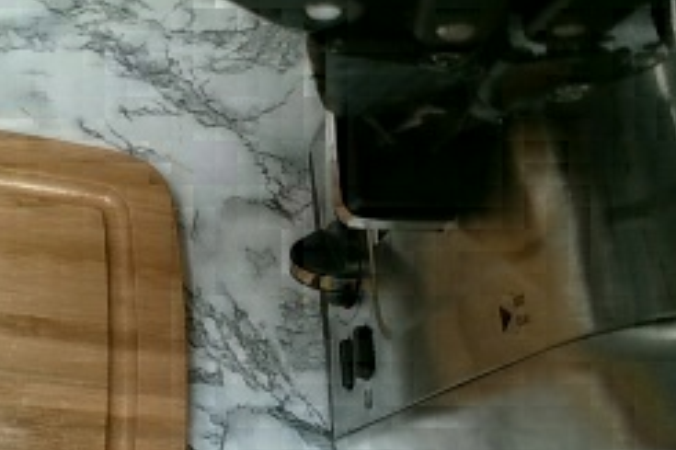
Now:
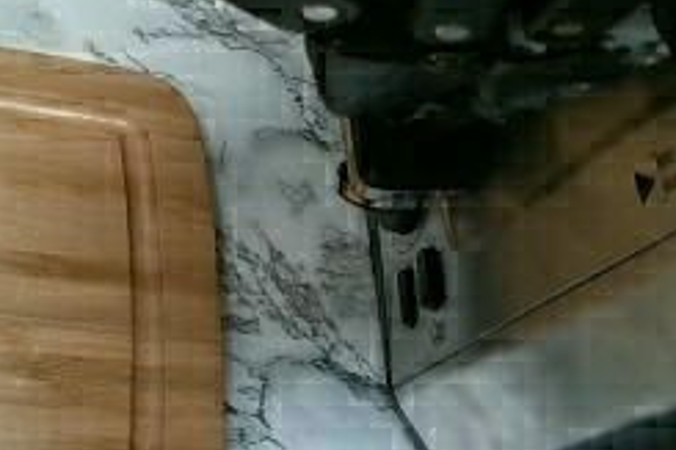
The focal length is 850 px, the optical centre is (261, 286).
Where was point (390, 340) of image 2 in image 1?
[332, 399]
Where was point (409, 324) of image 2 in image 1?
[347, 388]
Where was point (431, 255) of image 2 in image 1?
[365, 332]
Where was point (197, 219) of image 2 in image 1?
[169, 286]
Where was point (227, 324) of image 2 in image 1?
[194, 376]
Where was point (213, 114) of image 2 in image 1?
[188, 185]
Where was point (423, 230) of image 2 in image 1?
[360, 309]
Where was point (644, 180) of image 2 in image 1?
[505, 313]
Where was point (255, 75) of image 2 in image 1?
[226, 150]
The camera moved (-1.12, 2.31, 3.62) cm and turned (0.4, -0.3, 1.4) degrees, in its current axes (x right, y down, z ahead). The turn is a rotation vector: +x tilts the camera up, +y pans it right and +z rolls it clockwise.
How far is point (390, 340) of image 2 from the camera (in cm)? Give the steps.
In image 1: (332, 399)
Lens distortion: small
With the camera's turn undone = (332, 399) rotated by (-0.4, 0.3, -1.4) degrees = (339, 403)
Disparity in y = 403 - 340 = 63 px
Pixels from centre = 403 - 286 = 117 px
Depth = (focal length * move down - pixels from centre * move ahead) / disparity = (850 * 2.31 - 117 * 3.62) / 63 = (1963.5 - 423.54) / 63 = 1539.96 / 63 = 24.4 cm
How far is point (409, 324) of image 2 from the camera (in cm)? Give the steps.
In image 1: (347, 388)
Lens distortion: small
With the camera's turn undone = (347, 388) rotated by (-0.4, 0.3, -1.4) degrees = (354, 392)
Disparity in y = 392 - 324 = 68 px
Pixels from centre = 392 - 286 = 106 px
Depth = (focal length * move down - pixels from centre * move ahead) / disparity = (850 * 2.31 - 106 * 3.62) / 68 = (1963.5 - 383.72) / 68 = 1579.78 / 68 = 23.2 cm
